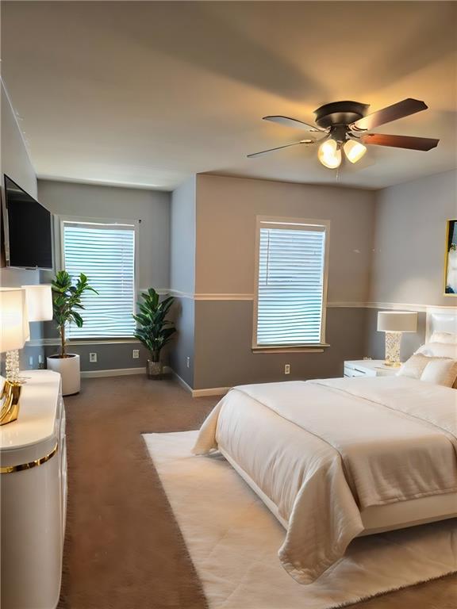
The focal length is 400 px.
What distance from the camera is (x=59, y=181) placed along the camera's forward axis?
5.34m

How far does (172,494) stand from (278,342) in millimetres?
2841

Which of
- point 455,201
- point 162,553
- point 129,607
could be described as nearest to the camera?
point 129,607

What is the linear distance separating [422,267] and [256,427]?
3.10 metres

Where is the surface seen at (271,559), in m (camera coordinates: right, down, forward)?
(0.23, 1.35, 2.14)

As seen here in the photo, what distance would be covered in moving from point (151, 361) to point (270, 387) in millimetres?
2953

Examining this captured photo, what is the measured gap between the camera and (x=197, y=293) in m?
4.85

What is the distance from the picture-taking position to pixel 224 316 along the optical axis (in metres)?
4.99

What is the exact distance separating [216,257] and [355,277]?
6.68 ft

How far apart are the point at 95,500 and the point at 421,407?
7.33 feet

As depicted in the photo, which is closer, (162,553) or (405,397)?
(162,553)

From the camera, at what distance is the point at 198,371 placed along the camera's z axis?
4902 mm

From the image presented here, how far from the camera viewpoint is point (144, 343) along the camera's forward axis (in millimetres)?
5719

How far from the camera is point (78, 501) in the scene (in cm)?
265

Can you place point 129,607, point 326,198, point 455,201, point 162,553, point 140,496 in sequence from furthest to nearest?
1. point 326,198
2. point 455,201
3. point 140,496
4. point 162,553
5. point 129,607

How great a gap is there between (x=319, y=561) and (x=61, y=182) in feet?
17.1

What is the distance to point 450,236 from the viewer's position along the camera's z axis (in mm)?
4273

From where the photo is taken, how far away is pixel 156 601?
1843 mm

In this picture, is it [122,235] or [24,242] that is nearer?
[24,242]

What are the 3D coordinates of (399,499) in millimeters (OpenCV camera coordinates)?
(903, 1033, 2135)

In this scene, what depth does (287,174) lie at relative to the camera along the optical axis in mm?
4664

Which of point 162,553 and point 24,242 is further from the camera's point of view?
point 24,242

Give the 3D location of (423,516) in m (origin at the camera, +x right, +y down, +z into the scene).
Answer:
(1.09, 1.18, 2.25)
